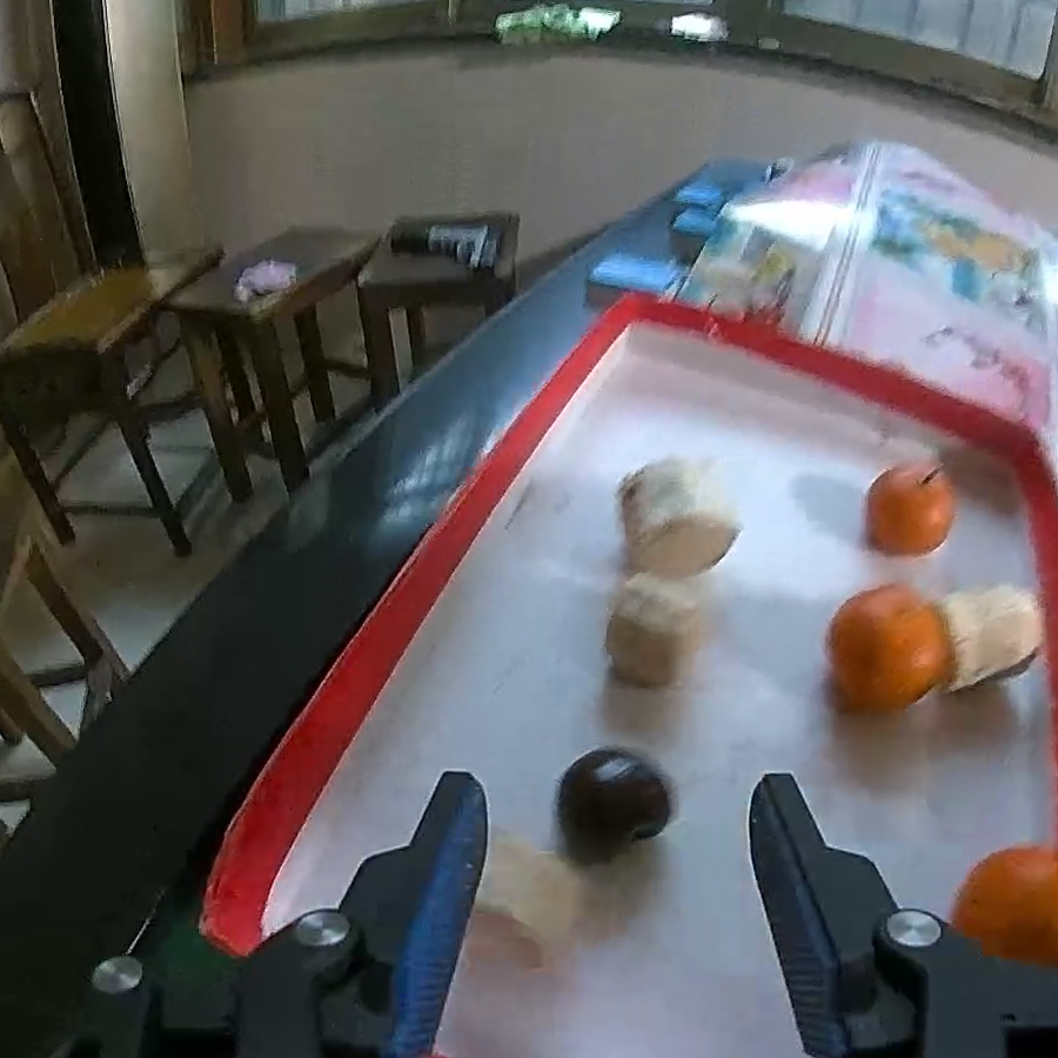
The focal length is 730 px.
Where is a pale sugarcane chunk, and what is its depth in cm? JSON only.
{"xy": [674, 506], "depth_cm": 21.1}
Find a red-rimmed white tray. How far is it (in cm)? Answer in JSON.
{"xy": [661, 1025], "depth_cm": 14.8}
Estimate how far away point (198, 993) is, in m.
0.07
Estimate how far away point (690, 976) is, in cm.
15.6
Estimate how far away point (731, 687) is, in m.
0.21
